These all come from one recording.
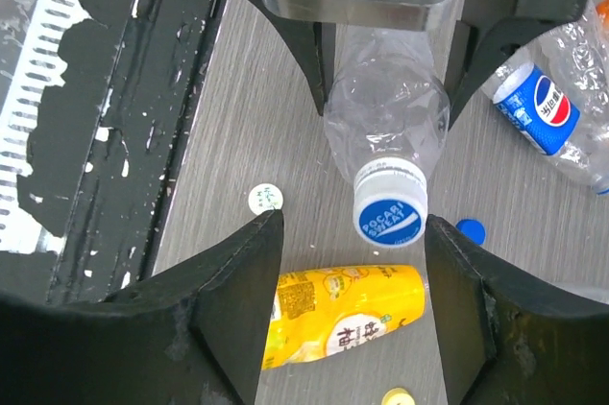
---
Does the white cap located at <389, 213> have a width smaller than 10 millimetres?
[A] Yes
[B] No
B
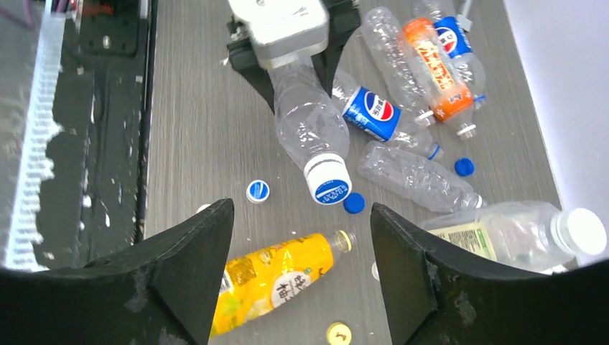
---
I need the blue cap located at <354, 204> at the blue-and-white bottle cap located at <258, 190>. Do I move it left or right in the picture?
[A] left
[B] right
A
